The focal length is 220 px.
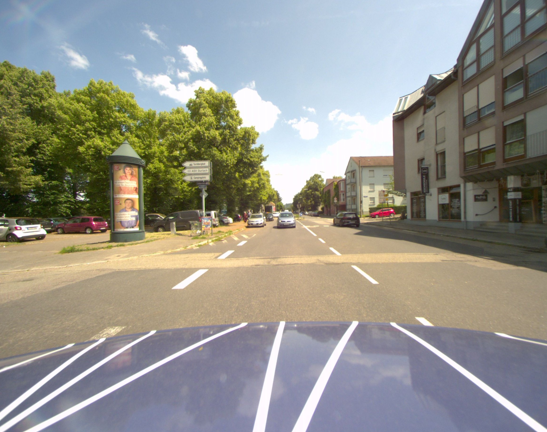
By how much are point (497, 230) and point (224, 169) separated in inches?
775

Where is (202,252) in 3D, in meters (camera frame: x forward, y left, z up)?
(9.82, 3.15, -1.64)

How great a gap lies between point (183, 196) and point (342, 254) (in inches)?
1463

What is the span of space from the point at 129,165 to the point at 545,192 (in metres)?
21.1

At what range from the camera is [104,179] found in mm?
25104

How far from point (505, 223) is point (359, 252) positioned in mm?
11464

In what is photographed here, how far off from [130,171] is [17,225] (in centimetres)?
923

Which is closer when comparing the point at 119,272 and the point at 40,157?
the point at 119,272

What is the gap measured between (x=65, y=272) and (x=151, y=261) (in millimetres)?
2487

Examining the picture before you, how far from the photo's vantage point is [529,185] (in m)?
10.8

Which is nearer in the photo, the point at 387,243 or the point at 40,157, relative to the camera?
the point at 387,243

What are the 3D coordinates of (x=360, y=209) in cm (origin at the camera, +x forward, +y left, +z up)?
(4272, -1770, 127)

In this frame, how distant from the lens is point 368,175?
140 feet

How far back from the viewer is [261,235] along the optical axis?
15484 millimetres

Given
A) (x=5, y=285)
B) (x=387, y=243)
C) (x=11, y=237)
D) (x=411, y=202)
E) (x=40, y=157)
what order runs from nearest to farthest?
(x=5, y=285) → (x=387, y=243) → (x=11, y=237) → (x=411, y=202) → (x=40, y=157)

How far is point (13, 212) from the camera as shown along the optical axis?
32.2m

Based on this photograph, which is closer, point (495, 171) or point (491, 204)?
point (495, 171)

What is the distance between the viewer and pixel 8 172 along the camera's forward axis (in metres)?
13.7

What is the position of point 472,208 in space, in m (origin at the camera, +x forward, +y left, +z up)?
(13.33, -12.90, 0.50)

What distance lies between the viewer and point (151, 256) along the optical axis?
939 cm

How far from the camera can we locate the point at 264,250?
372 inches

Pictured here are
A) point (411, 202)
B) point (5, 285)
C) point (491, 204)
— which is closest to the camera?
point (5, 285)

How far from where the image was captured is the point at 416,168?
18.9 meters
